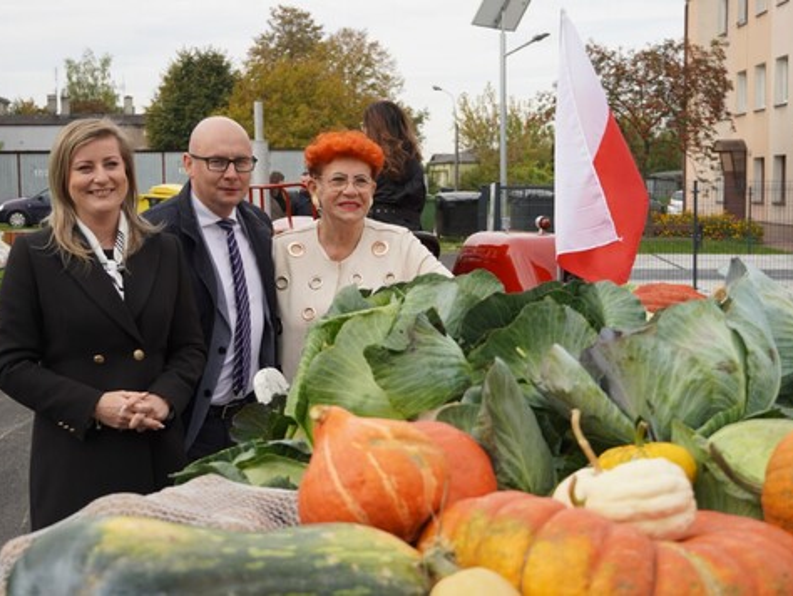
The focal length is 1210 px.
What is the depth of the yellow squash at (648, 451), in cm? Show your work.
Edge pixels: (597, 457), (698, 471)
Real span ≈ 16.7 cm
Apparent span = √((698 - 597)² + (471 - 457)²) = 102 px
Depth = focal length × real span / apparent span = 1210 × 16.7 / 102 = 198.1 cm
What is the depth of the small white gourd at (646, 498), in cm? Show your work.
Edge pixels: (582, 506), (696, 505)
Real span ≈ 16.8 cm
Apparent span = √((696 - 582)² + (506 - 505)²) = 114 px
Depth = focal length × real span / apparent span = 1210 × 16.8 / 114 = 178.3 cm
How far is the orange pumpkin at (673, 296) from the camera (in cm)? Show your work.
Edge pixels: (633, 289), (706, 296)
Real span ≈ 22.5 cm
Apparent span = √((706 - 633)² + (296 - 289)²) = 73 px
Depth = focal length × real span / apparent span = 1210 × 22.5 / 73 = 372.9 cm
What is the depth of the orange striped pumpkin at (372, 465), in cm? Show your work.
Edge pixels: (306, 467), (447, 492)
Real span ≈ 22.3 cm
Apparent span = √((447 - 306)² + (492 - 467)²) = 143 px
Depth = focal length × real span / apparent span = 1210 × 22.3 / 143 = 188.7 cm
